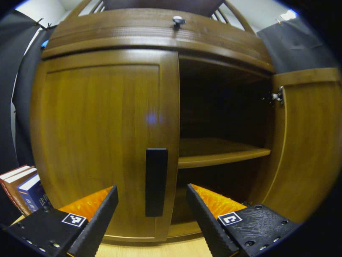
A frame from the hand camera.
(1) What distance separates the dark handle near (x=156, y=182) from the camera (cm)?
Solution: 19.6 centimeters.
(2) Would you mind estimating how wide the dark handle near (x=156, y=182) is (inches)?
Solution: Around 1.3 inches across.
